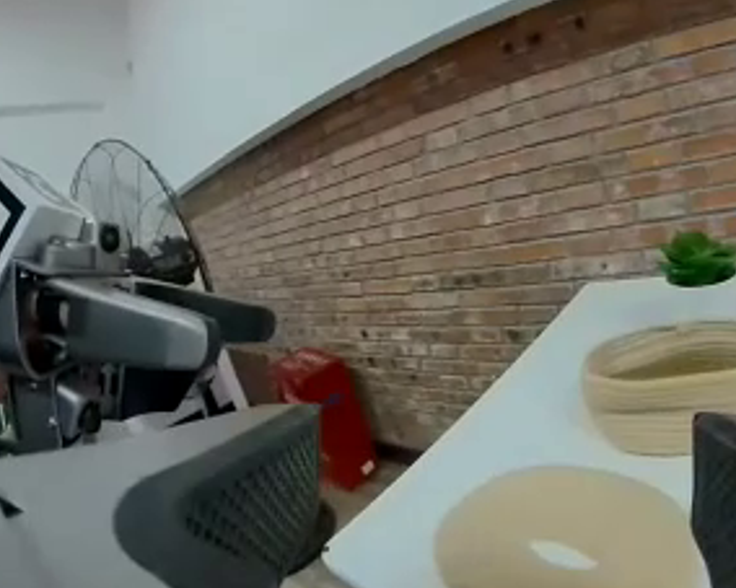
At what distance from the camera does the box at (x=682, y=382) appear? In cm, please. Round it. Format: JSON Answer: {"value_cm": 29}
Tell me the distance from the camera to the surface at (x=618, y=496). In cm, please. Round it. Format: JSON Answer: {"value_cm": 29}
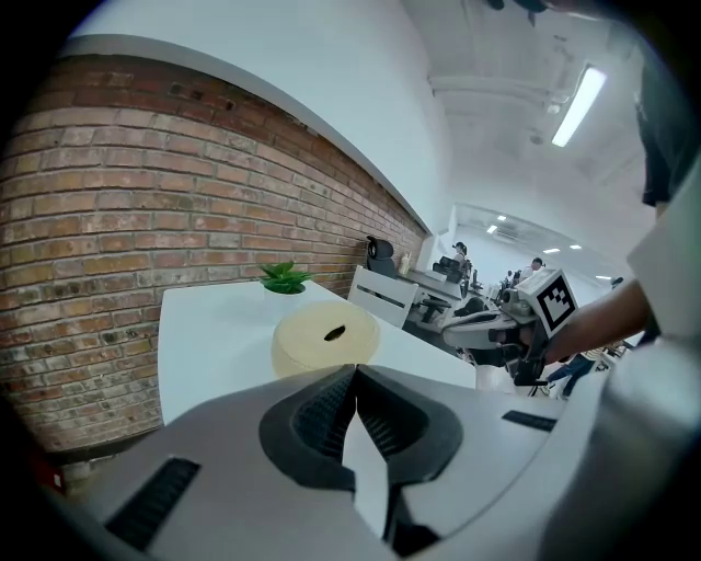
At what distance from the camera does the surface at (x=344, y=243) appear? In cm, please. Round it. Format: JSON Answer: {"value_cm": 107}
Tell me the distance from the camera to the surface at (x=336, y=262). In cm, please. Round it. Format: JSON Answer: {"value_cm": 107}
